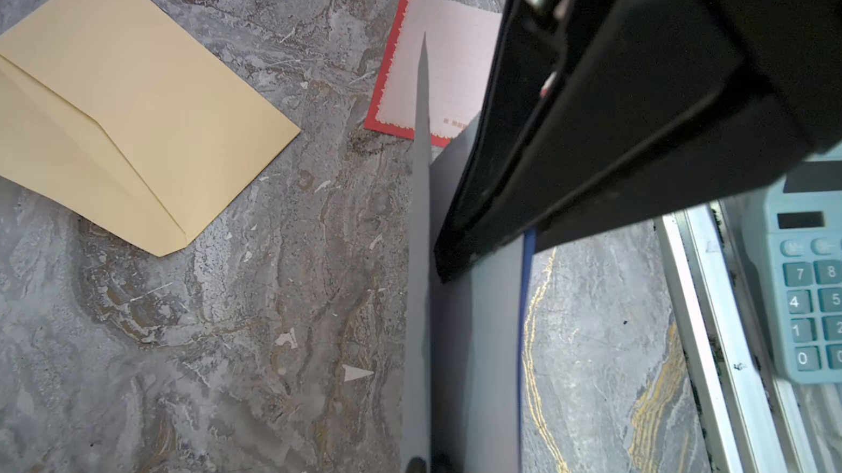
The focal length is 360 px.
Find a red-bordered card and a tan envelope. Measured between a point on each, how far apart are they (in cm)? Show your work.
Red-bordered card: pixel (441, 65), depth ≈ 28.5 cm
Tan envelope: pixel (111, 111), depth ≈ 26.0 cm
Offset across the image ≈ 24.1 cm
Depth offset = 28.5 − 26.0 = 2.5 cm
Total distance = √(offset across the image² + depth offset²) = √(24.1² + 2.5²) = 24.2 cm
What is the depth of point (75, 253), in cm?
23.9
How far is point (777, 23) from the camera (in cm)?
4.6
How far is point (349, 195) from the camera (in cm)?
25.8
